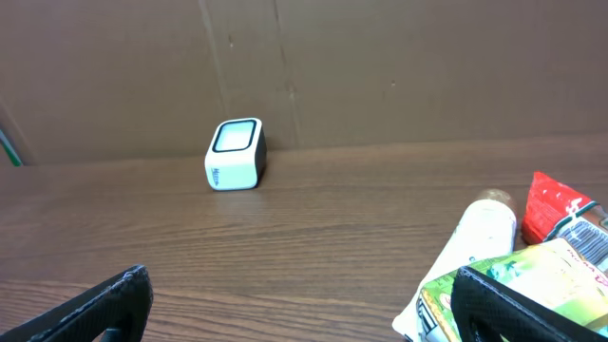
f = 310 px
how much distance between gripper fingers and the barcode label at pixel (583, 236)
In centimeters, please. It measures 29.7 centimeters.
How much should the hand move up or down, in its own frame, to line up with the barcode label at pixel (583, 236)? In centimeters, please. Go 9.0 centimeters down.
